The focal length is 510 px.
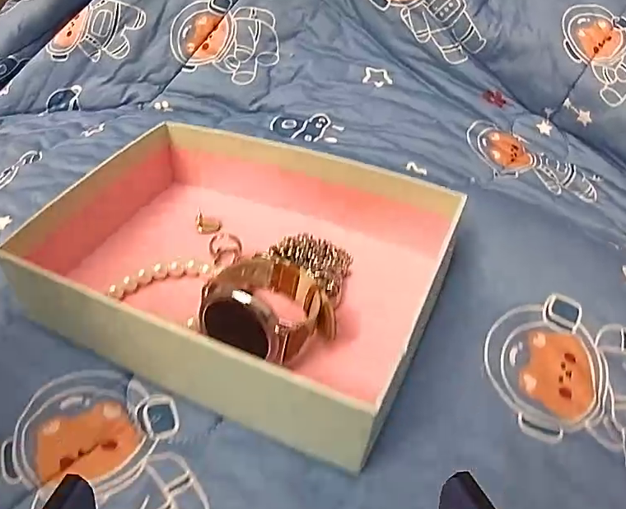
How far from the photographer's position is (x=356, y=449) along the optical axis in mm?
175

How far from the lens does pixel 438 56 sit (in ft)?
1.436

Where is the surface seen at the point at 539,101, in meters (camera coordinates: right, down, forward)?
(0.205, -0.145, 0.416)

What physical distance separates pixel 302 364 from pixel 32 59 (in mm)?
452

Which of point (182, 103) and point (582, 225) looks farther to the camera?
point (182, 103)

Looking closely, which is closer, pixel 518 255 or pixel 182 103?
pixel 518 255

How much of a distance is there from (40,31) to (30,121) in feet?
0.362

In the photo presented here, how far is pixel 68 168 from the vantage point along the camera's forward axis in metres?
0.363

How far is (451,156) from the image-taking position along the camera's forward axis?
1.294ft

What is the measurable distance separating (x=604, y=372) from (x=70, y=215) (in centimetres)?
29.7

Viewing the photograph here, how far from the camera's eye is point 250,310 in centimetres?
20.9

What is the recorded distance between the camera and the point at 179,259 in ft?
0.935

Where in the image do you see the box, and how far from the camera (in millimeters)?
[184, 377], 199 millimeters

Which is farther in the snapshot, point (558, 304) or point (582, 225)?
point (582, 225)

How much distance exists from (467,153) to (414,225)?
0.145 metres

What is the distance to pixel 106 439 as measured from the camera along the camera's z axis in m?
0.192

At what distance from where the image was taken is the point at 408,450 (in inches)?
7.62

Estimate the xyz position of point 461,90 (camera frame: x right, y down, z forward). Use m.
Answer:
(0.138, -0.155, 0.442)
